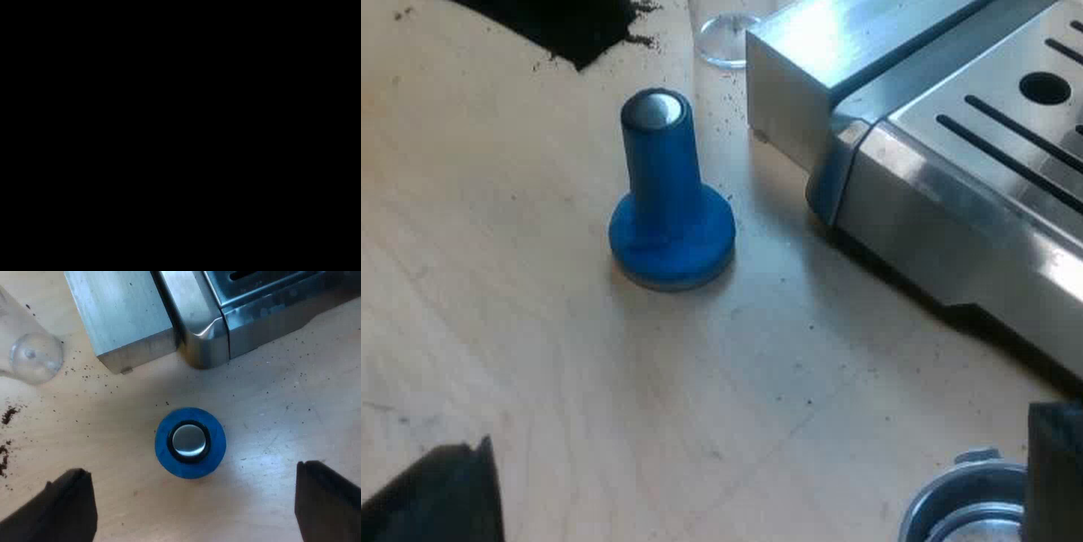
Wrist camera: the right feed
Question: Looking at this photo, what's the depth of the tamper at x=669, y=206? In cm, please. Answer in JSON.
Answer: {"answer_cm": 34.0}

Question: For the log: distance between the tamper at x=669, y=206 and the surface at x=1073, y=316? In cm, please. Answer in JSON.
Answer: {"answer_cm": 14.7}

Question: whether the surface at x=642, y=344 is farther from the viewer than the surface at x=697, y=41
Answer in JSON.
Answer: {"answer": false}

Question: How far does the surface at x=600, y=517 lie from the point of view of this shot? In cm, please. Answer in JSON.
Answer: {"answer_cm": 30.0}

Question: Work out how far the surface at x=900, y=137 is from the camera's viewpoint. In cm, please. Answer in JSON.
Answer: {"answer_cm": 32.6}

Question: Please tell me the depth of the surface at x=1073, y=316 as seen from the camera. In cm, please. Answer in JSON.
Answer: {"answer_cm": 28.7}

